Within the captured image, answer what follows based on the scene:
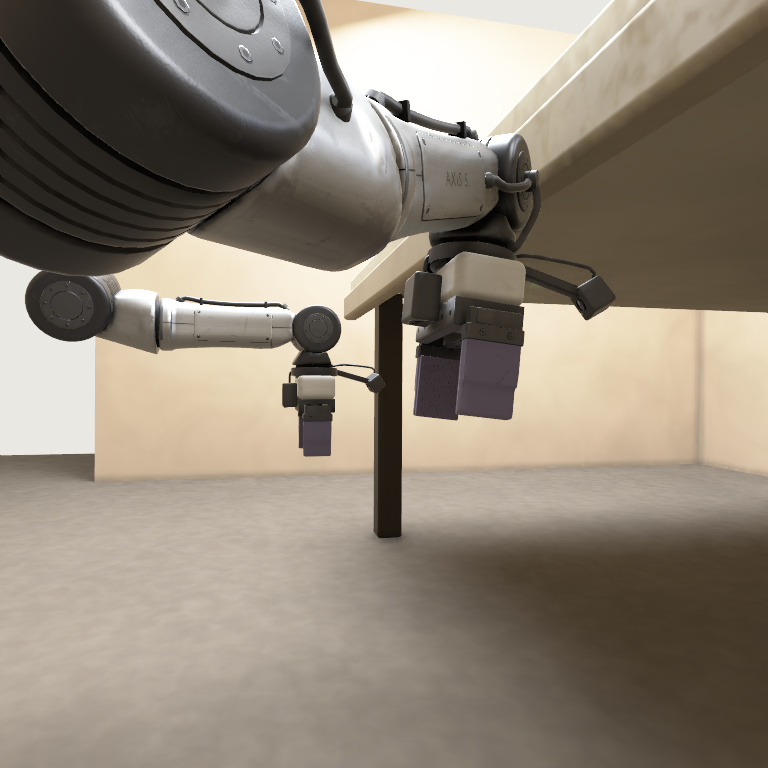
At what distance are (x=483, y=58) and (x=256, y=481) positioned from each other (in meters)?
2.334

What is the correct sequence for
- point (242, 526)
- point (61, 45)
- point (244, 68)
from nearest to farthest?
1. point (61, 45)
2. point (244, 68)
3. point (242, 526)

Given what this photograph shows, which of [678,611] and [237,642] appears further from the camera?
[678,611]

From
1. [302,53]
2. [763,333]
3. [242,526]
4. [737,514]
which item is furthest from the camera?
[763,333]

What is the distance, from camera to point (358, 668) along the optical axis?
86.3 centimetres

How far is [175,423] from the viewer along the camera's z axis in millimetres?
2502

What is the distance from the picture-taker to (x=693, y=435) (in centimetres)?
308.9

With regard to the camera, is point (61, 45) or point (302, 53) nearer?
point (61, 45)

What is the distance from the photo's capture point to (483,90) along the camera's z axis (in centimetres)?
281.3

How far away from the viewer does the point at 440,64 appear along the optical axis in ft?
9.067

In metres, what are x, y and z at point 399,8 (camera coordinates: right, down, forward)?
(0.075, -1.811, 2.717)

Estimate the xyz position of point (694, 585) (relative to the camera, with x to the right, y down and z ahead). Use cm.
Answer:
(67.6, 43.9, 122.7)

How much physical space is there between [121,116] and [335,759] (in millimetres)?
723

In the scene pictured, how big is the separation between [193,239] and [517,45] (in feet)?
6.212

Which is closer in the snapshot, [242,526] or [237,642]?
[237,642]

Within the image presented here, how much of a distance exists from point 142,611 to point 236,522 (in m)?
0.681

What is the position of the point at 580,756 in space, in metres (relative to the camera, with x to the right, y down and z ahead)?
(0.231, 0.438, 0.662)

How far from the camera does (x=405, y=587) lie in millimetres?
1205

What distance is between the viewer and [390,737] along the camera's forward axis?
0.696 metres

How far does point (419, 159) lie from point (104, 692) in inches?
33.52

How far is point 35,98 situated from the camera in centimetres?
12.9

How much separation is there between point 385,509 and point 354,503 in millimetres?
478

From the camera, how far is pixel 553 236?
0.965 m
